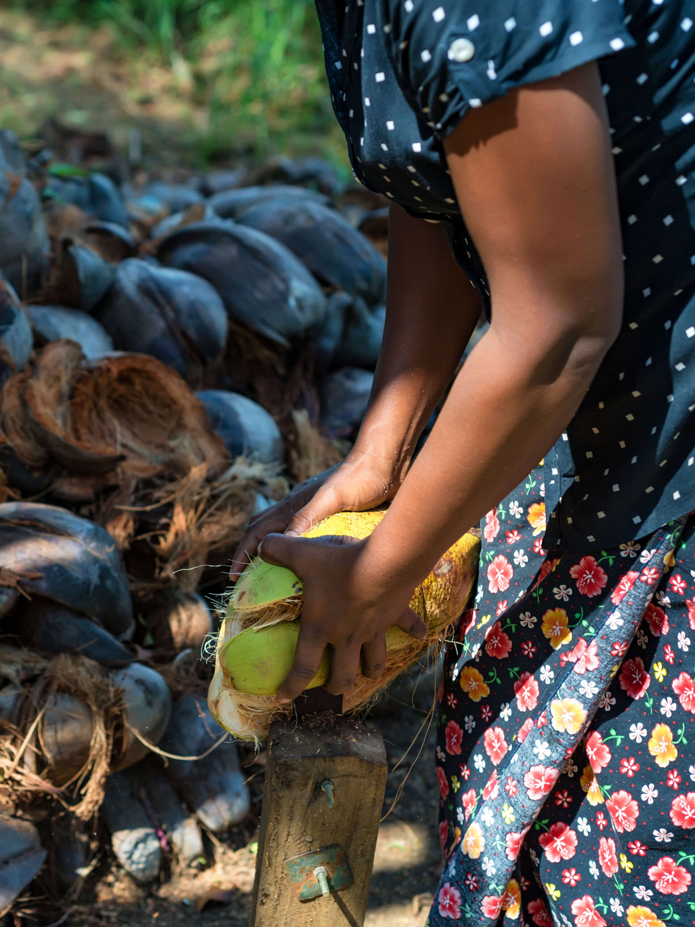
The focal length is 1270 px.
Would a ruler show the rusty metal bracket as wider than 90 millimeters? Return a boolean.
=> False
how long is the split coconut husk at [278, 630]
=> Approximately 258 millimeters.
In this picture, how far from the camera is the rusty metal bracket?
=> Approximately 1139 millimeters.
